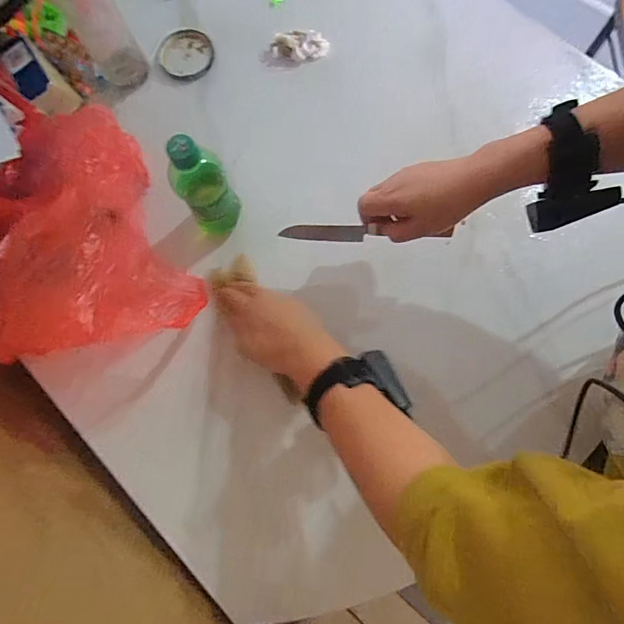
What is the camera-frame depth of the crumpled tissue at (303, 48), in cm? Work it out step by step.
Edge pixels: (269, 47), (329, 46)
Actual size parallel to the image plane ~ 8.9 cm
Size in pixels = sqrt((329 - 269)**2 + (47 - 46)**2) = 60 px
Focal length ~ 410 px
Distance = focal length * actual size / size in pixels = 410 * 8.9 / 60 = 60.8 cm
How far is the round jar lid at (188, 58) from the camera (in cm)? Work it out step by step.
Edge pixels: (155, 55), (214, 55)
Actual size parallel to the image plane ~ 8.9 cm
Size in pixels = 214 - 155 = 59 px
Distance = focal length * actual size / size in pixels = 410 * 8.9 / 59 = 61.8 cm
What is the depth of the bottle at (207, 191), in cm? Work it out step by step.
Edge pixels: (169, 139), (235, 228)
Actual size parallel to the image plane ~ 12.9 cm
Size in pixels = sqrt((235 - 169)**2 + (228 - 139)**2) = 111 px
Distance = focal length * actual size / size in pixels = 410 * 12.9 / 111 = 47.6 cm
